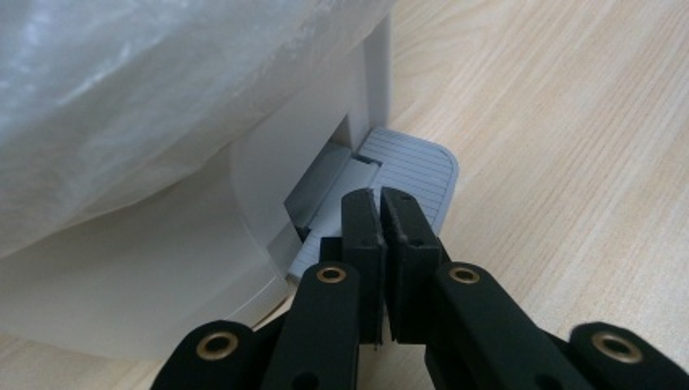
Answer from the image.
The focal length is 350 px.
The distance between the lens and pixel (43,56) is 29 mm.
The actual distance between pixel (584,158) and pixel (535,319) is close to 69 mm.
The distance from pixel (569,264) to pixel (467,296) is 71 mm.
Pixel (226,262) lies at roughly 86 mm from the camera.
In the depth comparison of pixel (584,158) and pixel (569,264), the closer one is pixel (569,264).
Looking through the camera, pixel (467,296) is about 61 mm away.
The distance from the camera to pixel (535,319) is 103 mm.
The range from the camera to pixel (320,233) is 102 mm.
